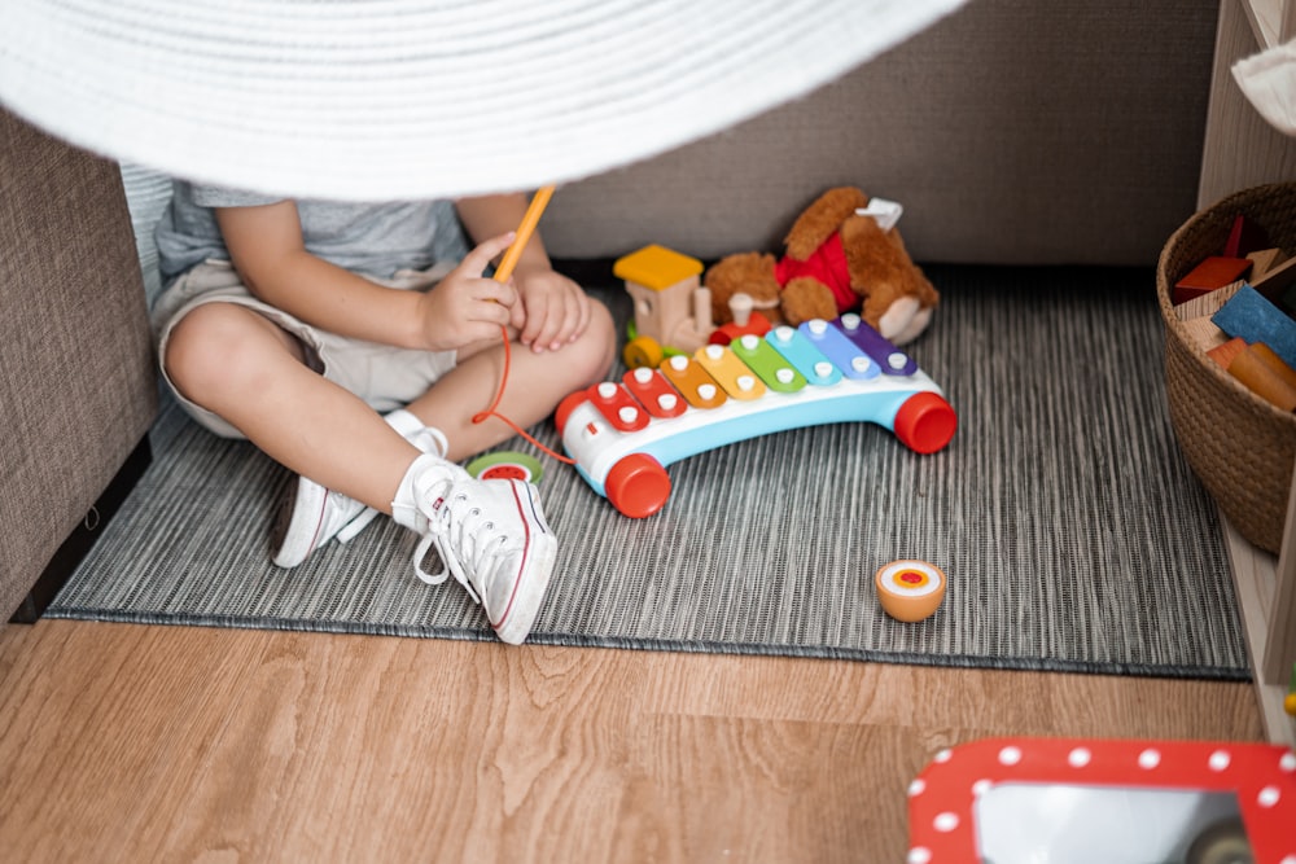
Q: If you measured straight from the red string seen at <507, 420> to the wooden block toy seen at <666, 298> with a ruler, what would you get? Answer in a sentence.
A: Measured in 3D, the distance from the red string seen at <507, 420> to the wooden block toy seen at <666, 298> is 0.6 ft.
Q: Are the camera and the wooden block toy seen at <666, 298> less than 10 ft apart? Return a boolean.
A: true
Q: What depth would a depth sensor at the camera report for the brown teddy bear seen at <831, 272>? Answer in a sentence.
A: The estimated depth of the brown teddy bear seen at <831, 272> from the camera is 5.6 ft.
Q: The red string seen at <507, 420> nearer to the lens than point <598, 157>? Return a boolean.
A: false
